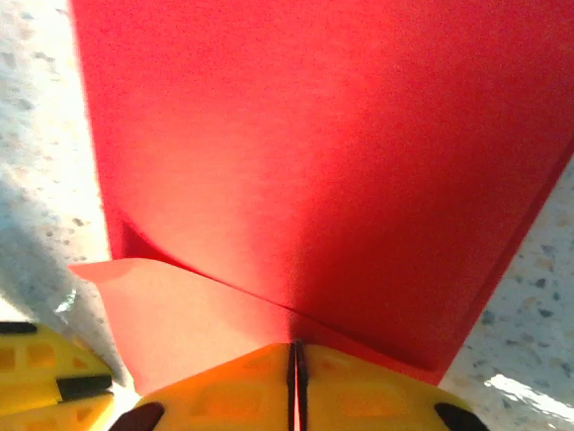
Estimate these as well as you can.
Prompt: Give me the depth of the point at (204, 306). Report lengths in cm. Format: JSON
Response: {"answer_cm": 10.8}

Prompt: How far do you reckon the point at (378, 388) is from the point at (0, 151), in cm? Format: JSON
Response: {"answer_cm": 13.6}

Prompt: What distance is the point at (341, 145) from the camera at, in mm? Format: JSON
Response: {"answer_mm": 66}

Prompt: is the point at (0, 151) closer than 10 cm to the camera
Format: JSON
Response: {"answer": false}

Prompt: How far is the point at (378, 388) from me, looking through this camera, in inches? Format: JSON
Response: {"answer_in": 2.7}

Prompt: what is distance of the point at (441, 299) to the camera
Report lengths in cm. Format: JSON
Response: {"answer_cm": 6.9}

